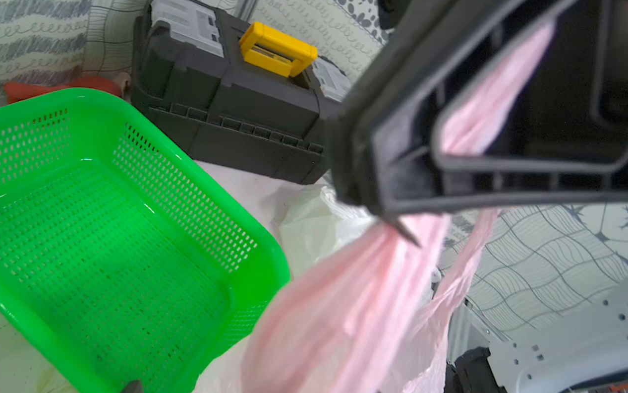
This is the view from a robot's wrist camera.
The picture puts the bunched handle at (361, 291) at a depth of 2.8 inches.
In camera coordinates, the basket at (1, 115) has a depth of 12.0 inches.
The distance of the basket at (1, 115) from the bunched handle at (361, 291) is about 16.9 inches.
